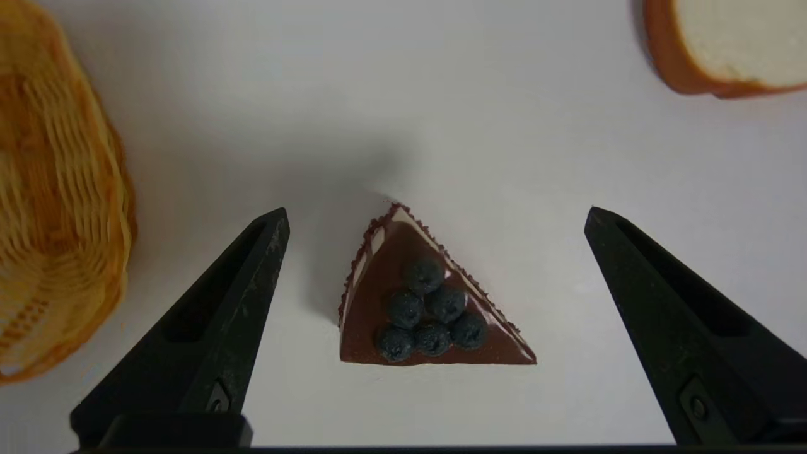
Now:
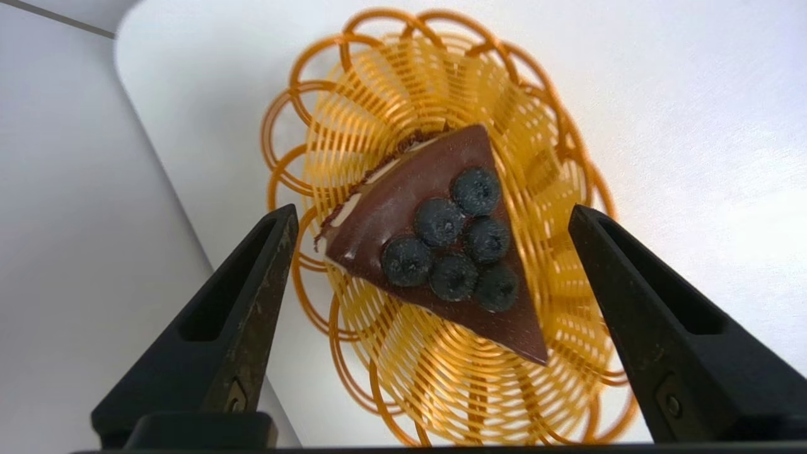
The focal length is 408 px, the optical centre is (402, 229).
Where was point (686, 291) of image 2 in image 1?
on the gripper
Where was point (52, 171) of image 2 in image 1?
out of view
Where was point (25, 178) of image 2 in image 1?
out of view
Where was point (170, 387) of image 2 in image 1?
on the gripper
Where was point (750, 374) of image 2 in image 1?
on the gripper
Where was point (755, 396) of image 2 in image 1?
on the gripper
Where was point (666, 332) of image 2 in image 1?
on the gripper
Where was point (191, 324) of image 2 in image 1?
on the gripper
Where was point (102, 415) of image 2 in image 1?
on the gripper
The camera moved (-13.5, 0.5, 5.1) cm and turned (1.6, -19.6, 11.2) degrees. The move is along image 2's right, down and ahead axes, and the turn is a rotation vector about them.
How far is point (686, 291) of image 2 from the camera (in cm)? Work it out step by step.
Same point in image 1: it moves with the camera, so can't triangulate
Estimated depth: about 8.9 cm
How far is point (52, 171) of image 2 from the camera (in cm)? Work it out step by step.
Same point in image 1: out of view, so can't triangulate
Estimated depth: about 18.4 cm
